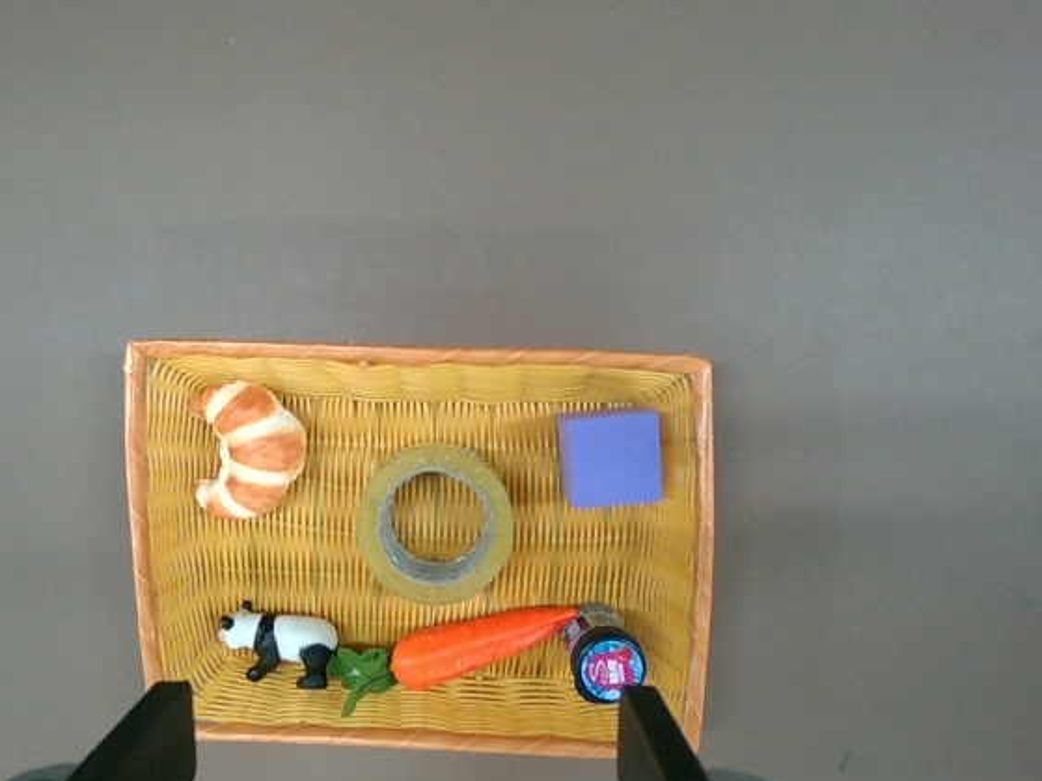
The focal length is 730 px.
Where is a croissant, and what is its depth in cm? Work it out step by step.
Location: (261, 437)
Edge pixels: (245, 383), (253, 516)
Apparent size = √((253 - 245)² + (516 - 383)²) = 133 px
Actual size ≈ 9.4 cm
Distance = focal length × actual size / apparent size = 730 × 9.4 / 133 = 51.6 cm
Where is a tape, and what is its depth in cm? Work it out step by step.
Location: (418, 578)
Edge pixels: (434, 446), (434, 602)
Apparent size = 602 - 446 = 156 px
Actual size ≈ 11.4 cm
Distance = focal length × actual size / apparent size = 730 × 11.4 / 156 = 53.3 cm
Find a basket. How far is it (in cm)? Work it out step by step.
Location: (368, 401)
Edge pixels: (134, 542), (711, 557)
Apparent size = √((711 - 134)² + (557 - 542)²) = 577 px
Actual size ≈ 39.8 cm
Distance = focal length × actual size / apparent size = 730 × 39.8 / 577 = 50.4 cm
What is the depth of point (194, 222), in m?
0.536
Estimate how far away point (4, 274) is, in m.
0.543
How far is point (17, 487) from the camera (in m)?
0.562
